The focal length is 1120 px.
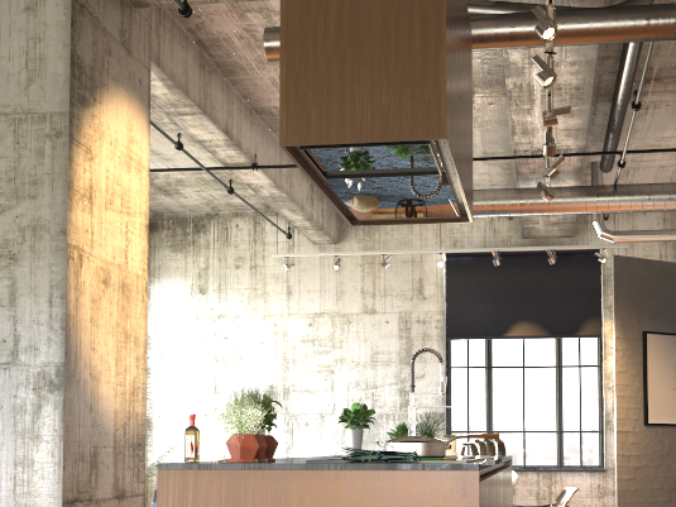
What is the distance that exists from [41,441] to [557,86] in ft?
19.3

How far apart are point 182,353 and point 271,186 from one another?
205 inches

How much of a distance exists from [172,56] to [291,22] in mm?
6217

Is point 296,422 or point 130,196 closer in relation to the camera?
point 130,196

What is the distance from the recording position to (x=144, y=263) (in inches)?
345

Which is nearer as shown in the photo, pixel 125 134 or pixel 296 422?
pixel 125 134

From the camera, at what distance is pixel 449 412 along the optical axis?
704 inches

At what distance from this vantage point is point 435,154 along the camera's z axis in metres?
4.66

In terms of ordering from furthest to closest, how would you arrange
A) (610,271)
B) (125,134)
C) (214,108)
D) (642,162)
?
(610,271) > (642,162) > (214,108) > (125,134)

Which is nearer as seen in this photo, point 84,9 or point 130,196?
point 84,9

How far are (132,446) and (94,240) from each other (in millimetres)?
1613

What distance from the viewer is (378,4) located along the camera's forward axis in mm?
4523

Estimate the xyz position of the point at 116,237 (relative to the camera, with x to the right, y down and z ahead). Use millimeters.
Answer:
(-1602, -112, 8236)

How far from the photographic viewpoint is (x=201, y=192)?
17647 mm

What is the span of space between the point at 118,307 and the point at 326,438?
10324 millimetres

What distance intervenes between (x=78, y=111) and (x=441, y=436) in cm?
1131

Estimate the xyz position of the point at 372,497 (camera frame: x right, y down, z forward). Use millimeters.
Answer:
(127, 914, 4136)

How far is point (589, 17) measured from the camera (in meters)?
8.18

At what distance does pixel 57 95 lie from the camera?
7.56 meters

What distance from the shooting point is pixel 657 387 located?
1052 centimetres

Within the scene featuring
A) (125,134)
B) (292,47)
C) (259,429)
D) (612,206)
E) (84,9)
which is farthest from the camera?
(612,206)

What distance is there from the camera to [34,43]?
25.1 ft

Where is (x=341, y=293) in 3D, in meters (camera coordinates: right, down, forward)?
(0.06, 0.67, 18.44)
